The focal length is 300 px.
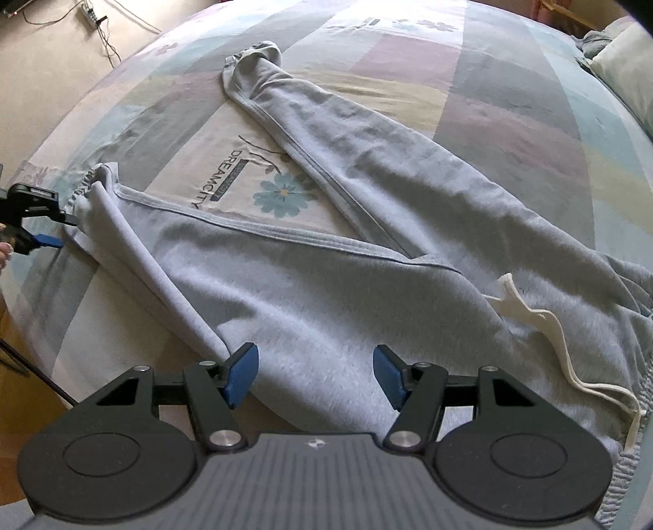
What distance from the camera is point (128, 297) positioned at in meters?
0.30

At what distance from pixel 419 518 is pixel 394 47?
2.202 ft

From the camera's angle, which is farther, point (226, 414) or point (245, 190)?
point (245, 190)

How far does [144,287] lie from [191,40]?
884 mm

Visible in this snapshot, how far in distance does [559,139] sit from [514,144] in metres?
0.11

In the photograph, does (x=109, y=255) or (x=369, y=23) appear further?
(x=369, y=23)

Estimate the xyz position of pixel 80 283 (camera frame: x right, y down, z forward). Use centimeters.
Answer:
(-33.3, 0.3, 32.2)

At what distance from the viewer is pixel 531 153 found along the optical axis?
1.007ft

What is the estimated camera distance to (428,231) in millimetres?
279

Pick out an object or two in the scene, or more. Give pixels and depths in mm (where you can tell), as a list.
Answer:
- white drawstring (550,326)
- pillow (624,61)
- patchwork bedsheet (509,122): 335 mm
- cuff (89,183)

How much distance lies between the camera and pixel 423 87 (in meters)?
0.38

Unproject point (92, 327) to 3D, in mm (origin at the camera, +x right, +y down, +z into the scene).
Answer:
(-281, 57, 292)

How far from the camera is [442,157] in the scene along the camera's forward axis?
12.16 inches

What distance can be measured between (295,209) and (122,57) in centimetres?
186.4

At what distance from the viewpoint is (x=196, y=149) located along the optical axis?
0.39 m

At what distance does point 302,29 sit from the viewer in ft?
1.81

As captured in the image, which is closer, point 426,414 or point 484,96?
point 426,414

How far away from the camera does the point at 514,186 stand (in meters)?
0.29
